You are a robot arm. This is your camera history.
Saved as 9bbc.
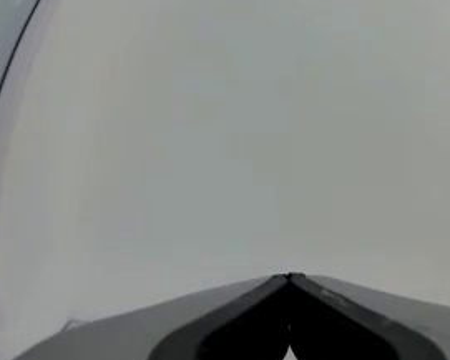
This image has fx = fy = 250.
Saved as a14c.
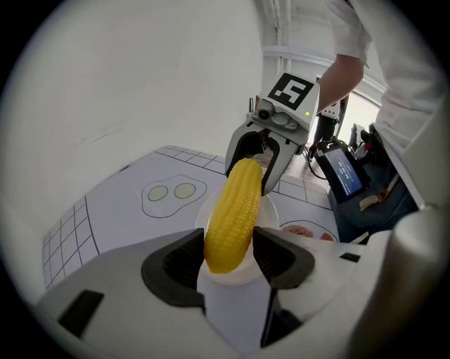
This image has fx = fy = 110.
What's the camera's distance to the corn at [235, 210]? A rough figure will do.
approx. 4 inches

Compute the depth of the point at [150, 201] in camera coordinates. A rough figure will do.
approx. 7 inches

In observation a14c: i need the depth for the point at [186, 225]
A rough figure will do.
approx. 6 inches

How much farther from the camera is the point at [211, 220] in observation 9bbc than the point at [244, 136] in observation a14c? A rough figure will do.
16 inches

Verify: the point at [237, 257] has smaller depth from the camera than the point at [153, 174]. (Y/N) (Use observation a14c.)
Y

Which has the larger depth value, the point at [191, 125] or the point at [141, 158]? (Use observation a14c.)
the point at [191, 125]

